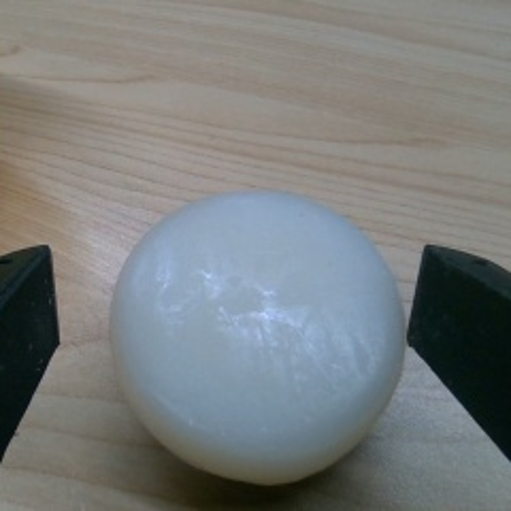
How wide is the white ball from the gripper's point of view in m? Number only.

0.06

